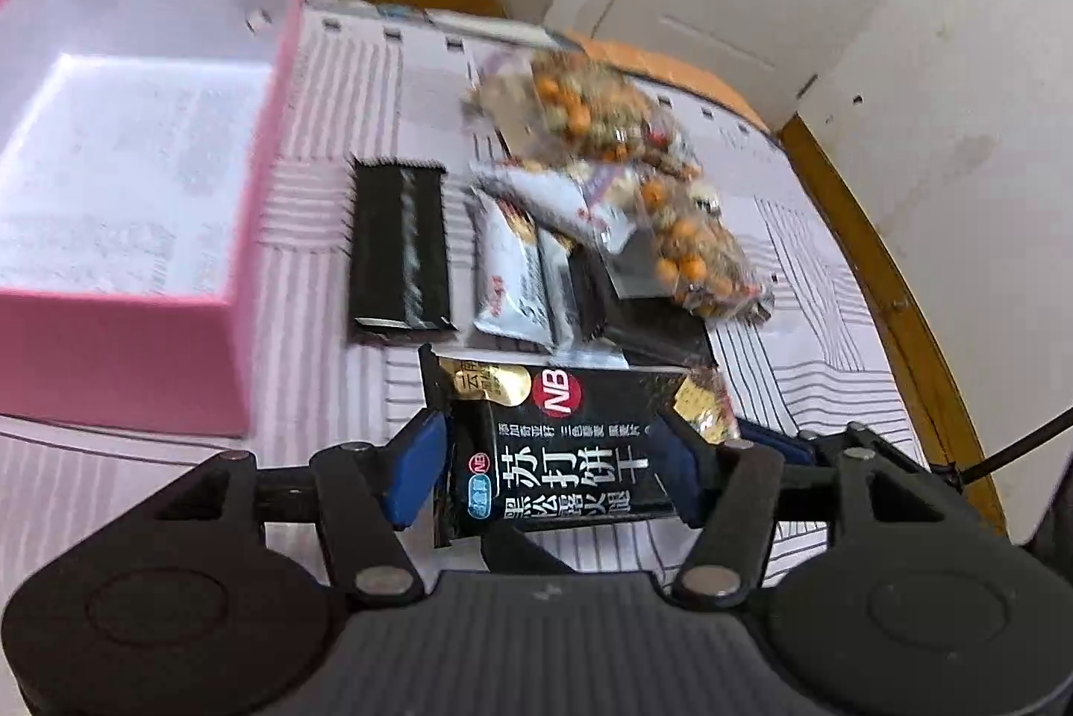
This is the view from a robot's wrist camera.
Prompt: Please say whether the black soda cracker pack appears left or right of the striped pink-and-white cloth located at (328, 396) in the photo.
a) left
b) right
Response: b

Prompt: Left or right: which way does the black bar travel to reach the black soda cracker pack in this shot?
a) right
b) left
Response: a

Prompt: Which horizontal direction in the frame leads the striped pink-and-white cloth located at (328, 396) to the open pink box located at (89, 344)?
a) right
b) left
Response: b

